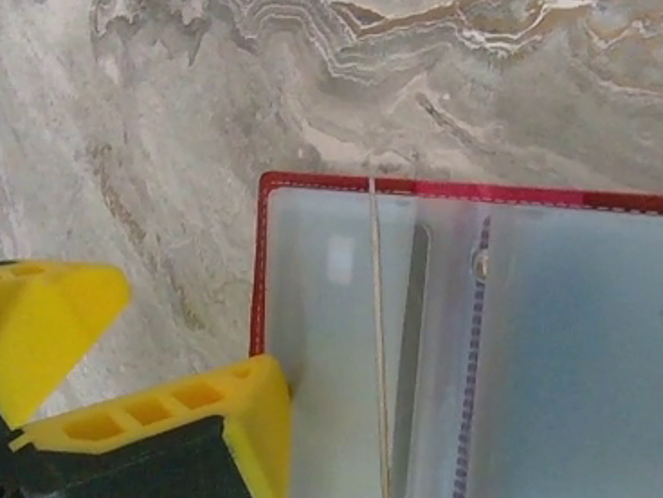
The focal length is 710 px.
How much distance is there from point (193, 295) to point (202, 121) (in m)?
0.058

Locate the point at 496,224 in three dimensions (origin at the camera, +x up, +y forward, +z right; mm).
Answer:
(5, 138, 33)

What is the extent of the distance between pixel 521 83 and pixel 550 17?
13mm

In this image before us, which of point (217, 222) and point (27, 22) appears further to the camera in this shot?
point (27, 22)

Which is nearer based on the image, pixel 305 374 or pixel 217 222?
pixel 305 374

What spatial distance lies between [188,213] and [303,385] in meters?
0.090

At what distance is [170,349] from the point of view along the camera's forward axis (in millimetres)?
253

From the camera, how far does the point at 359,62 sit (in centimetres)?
17.8

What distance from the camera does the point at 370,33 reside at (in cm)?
17.4

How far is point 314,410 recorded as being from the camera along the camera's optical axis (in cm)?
17.7

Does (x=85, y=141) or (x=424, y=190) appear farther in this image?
(x=85, y=141)

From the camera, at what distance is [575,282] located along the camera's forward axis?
0.406 ft

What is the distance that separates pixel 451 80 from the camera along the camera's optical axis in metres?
0.154

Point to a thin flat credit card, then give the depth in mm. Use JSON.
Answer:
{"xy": [381, 361], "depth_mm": 157}

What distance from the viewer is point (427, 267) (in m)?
0.151

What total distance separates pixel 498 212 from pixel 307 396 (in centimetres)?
7.2

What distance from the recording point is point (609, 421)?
11.7cm

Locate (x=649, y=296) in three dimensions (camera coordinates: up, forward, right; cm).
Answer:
(-0.8, 11.3, 5.3)
